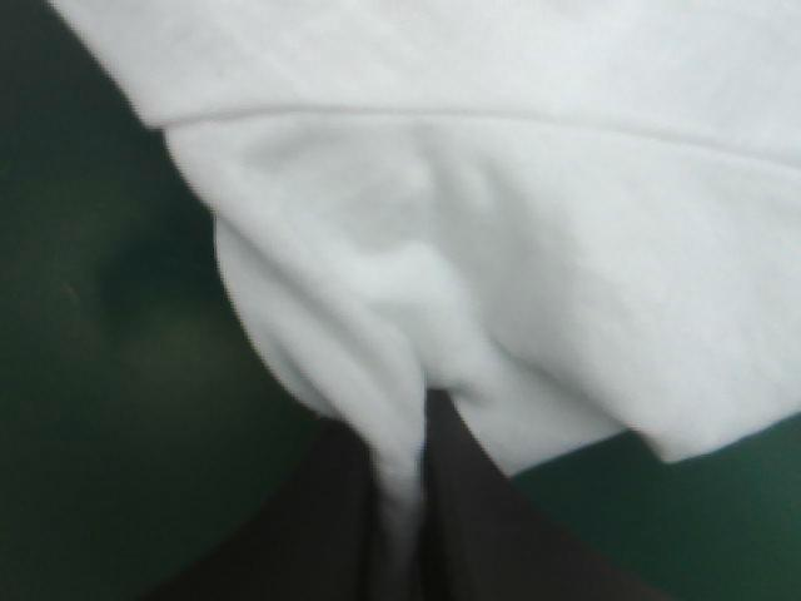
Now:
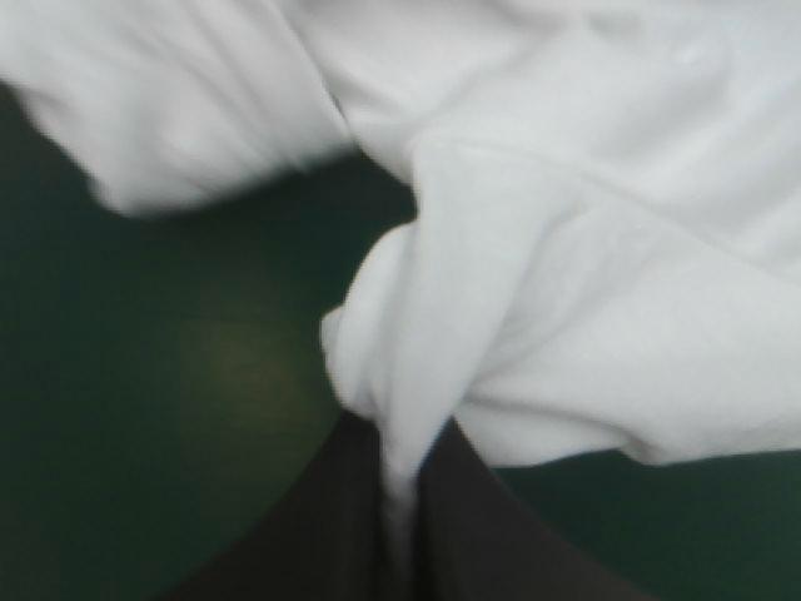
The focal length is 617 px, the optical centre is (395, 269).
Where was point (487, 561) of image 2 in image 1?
on the gripper
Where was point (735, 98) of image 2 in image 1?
out of view
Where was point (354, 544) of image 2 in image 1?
on the gripper
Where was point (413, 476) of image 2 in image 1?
on the gripper
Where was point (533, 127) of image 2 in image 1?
out of view
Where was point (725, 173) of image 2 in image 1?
out of view
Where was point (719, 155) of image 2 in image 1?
out of view
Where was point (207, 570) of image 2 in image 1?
on the gripper
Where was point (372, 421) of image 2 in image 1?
on the gripper
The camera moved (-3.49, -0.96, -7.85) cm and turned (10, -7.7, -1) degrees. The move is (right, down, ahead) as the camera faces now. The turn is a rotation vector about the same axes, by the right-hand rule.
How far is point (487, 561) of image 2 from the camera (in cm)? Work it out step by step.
Match in image 1: it moves with the camera, so can't triangulate
Depth by eye ≈ 6.5 cm
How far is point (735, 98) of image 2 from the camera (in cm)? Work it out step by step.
Match in image 1: out of view, so can't triangulate
Depth by eye ≈ 15.7 cm
